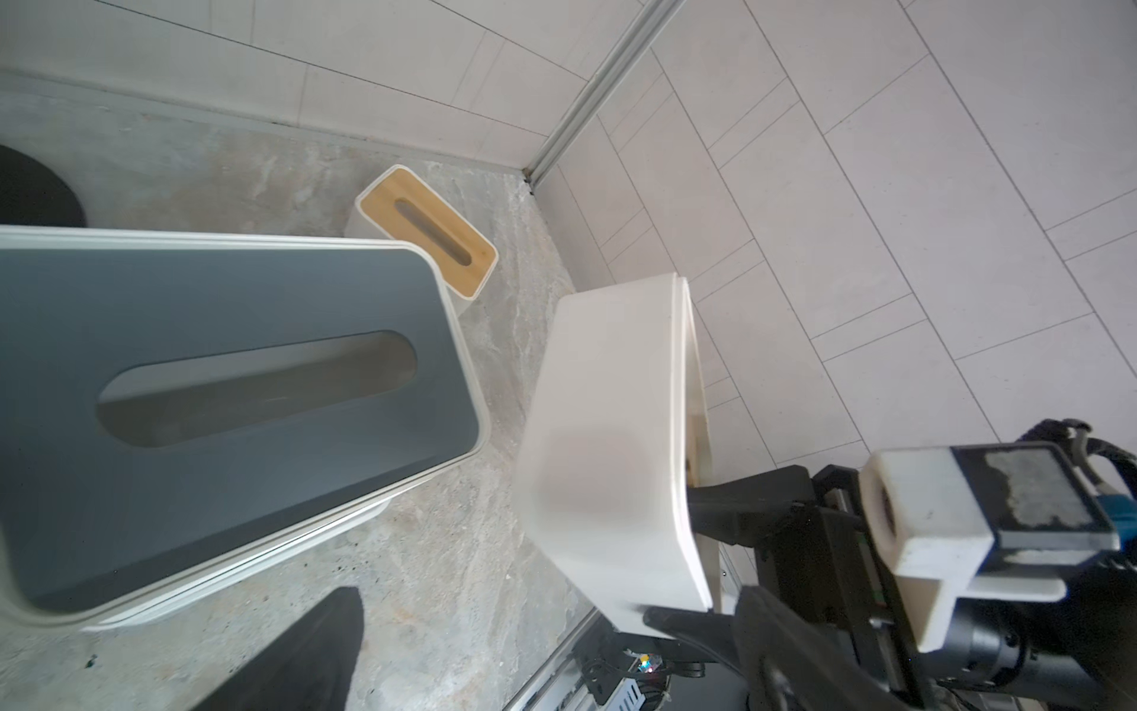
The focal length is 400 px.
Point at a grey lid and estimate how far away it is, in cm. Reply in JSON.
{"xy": [246, 307], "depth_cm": 17.0}
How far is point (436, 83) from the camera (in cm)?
58.9
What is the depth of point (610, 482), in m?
0.145
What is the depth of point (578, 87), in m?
0.719
